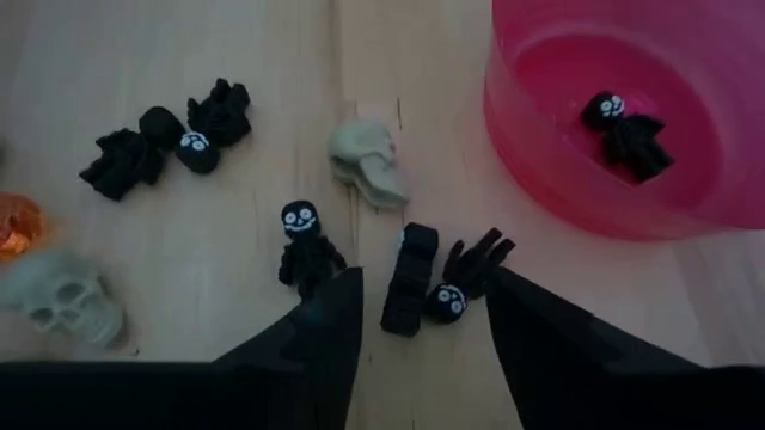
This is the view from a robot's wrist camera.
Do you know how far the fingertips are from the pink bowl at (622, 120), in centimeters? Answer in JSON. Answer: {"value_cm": 9.4}
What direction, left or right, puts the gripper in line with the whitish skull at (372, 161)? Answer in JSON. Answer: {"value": "left"}
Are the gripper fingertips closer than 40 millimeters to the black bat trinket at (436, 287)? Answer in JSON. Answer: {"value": true}
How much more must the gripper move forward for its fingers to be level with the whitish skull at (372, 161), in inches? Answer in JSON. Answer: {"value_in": 1.1}
